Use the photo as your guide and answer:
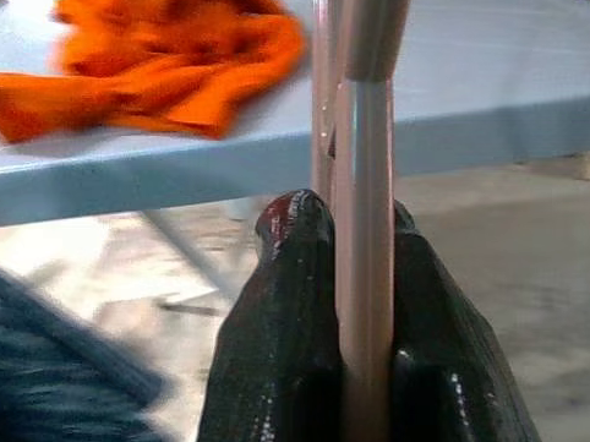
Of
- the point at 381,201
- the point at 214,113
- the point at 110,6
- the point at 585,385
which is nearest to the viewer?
the point at 381,201

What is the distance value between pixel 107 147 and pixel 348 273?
276mm

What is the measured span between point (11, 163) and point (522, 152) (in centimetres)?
31.9

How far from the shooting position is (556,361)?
98.3 cm

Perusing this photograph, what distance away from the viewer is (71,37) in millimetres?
380

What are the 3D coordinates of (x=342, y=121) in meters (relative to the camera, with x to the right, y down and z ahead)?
(0.006, -0.012, 0.062)

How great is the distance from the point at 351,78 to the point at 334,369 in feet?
0.114

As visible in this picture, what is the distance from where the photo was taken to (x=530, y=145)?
31.8cm

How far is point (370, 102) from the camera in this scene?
6.0 centimetres

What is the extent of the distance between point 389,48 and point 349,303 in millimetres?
31

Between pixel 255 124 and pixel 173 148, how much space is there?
52 millimetres

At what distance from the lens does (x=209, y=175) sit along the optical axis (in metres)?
0.304

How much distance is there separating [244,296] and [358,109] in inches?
1.16

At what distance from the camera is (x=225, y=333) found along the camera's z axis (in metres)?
0.065

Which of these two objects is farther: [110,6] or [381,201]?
[110,6]

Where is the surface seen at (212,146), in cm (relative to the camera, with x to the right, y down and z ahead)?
(-4.9, -4.4, 29.5)

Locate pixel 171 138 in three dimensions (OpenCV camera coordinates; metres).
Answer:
(-0.075, -0.050, 0.304)

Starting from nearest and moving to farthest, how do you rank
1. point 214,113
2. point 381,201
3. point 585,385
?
point 381,201 < point 214,113 < point 585,385

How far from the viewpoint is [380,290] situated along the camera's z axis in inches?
2.37

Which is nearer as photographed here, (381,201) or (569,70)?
(381,201)

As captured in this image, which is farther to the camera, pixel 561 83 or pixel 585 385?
pixel 585 385

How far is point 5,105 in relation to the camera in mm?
308

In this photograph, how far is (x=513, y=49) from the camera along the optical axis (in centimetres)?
38.2
